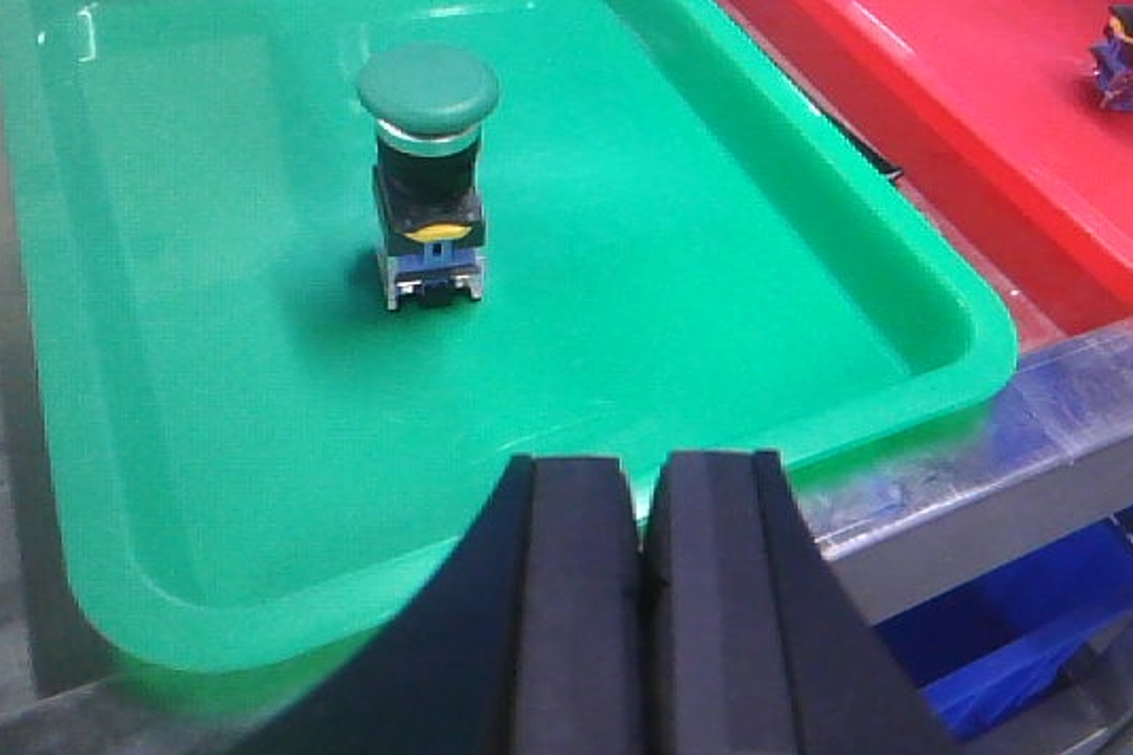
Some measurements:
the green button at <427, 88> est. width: 3.6 cm
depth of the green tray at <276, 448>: 27.9 cm
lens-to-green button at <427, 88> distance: 28.2 cm
